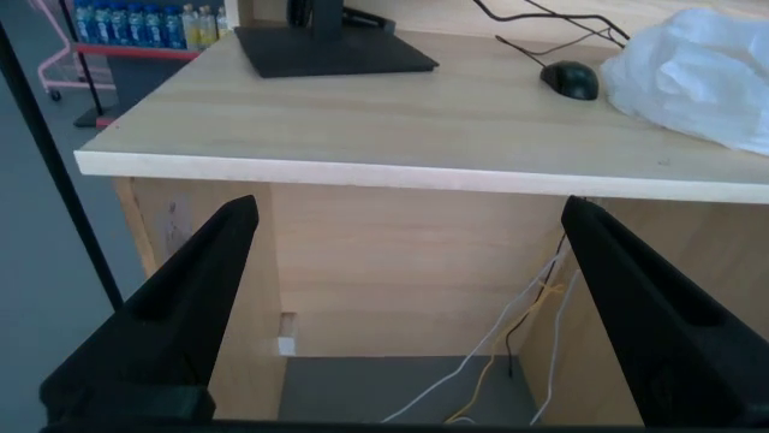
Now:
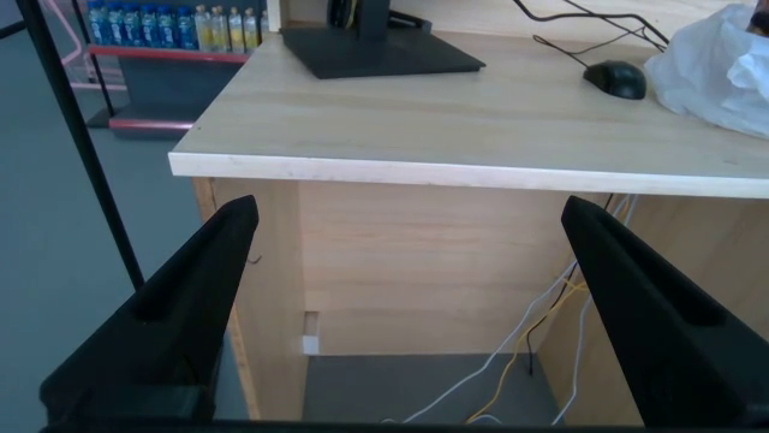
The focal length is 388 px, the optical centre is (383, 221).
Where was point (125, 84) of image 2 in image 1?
[114, 83]
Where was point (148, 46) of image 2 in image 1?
[135, 45]
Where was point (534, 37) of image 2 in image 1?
[496, 38]
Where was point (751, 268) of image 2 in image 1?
[715, 272]
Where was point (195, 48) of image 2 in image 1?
[182, 47]
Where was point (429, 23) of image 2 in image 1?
[393, 23]
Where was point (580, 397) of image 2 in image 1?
[557, 400]
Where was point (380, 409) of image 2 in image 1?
[356, 410]
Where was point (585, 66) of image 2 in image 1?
[543, 67]
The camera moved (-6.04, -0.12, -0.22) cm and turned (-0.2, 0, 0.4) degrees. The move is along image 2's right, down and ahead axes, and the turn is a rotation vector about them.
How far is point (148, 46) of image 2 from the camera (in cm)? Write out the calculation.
In image 1: (135, 45)
Lens distortion: small
Corrected for the turn = (135, 45) rotated by (0.2, 0, -0.4) degrees = (133, 45)
Parallax in x = 133 - 148 = -15 px
Pixels from centre = 133 - 383 = -250 px
Depth = (focal length · move right - pixels from centre · move ahead) / parallax = (388 · (-6.04) - (-250) · (-0.22)) / (-15) = (-2343.52 - 55) / (-15) = -2398.52 / (-15) = 159.9 cm
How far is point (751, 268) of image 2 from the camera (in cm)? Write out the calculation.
In image 1: (715, 272)
Lens distortion: too large to triangulate
Depth ≈ 61.2 cm
